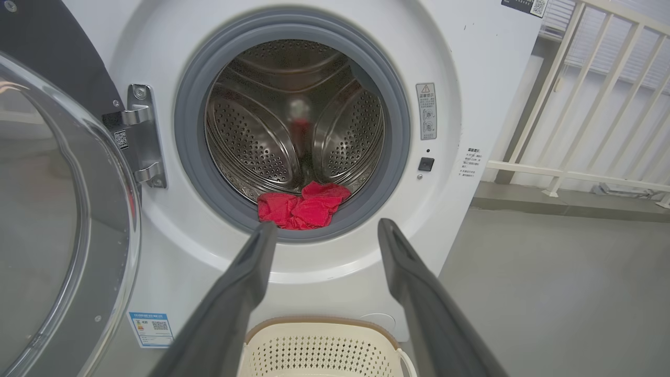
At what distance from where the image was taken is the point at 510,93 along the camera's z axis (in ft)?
1.179

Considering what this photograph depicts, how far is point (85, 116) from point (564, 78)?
1.948 meters

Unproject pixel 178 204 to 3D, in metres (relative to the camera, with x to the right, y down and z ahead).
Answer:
(-0.246, 0.004, 0.395)

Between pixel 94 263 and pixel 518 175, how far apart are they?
2069 mm

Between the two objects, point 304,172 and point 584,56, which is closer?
point 304,172

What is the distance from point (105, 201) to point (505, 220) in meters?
1.612

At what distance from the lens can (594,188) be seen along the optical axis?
1670 mm

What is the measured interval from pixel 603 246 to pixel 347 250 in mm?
1525

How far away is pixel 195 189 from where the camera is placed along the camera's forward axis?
0.389 meters

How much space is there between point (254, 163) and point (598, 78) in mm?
1854

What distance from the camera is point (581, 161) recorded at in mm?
1537

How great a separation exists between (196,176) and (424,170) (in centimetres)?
35.5

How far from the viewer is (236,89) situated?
25.85 inches

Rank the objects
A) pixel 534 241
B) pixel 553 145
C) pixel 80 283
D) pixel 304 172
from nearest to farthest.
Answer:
pixel 80 283 < pixel 304 172 < pixel 534 241 < pixel 553 145

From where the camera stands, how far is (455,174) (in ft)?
1.343

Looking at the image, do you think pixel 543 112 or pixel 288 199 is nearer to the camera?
pixel 288 199

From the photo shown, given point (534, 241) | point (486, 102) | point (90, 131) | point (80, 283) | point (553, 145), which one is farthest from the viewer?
point (553, 145)

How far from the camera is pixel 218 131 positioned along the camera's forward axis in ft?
2.298

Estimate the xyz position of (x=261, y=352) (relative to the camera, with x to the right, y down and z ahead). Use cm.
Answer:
(-14.6, 29.7, 49.8)

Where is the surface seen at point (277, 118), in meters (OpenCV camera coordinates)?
(-0.160, -0.229, 0.699)

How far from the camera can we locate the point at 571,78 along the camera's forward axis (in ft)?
4.377

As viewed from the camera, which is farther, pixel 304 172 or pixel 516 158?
pixel 516 158

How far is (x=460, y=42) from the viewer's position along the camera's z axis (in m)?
0.318
